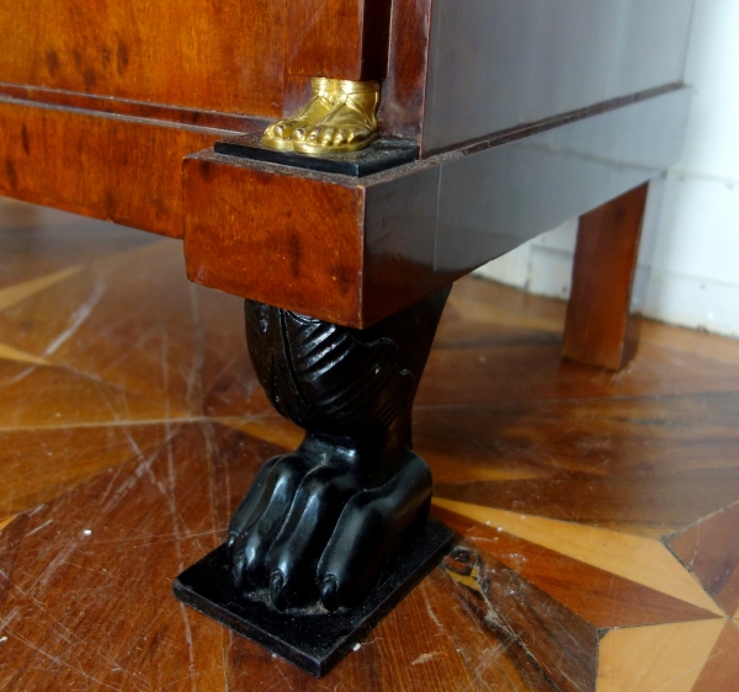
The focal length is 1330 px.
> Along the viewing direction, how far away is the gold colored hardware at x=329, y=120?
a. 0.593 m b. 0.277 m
a
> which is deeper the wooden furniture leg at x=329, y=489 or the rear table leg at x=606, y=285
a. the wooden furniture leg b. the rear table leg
b
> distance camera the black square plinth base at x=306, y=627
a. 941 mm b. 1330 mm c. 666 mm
c
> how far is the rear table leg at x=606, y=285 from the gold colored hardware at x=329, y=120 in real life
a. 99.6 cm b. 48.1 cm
b
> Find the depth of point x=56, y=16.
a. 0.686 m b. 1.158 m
a
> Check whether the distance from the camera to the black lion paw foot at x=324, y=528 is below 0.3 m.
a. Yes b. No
b
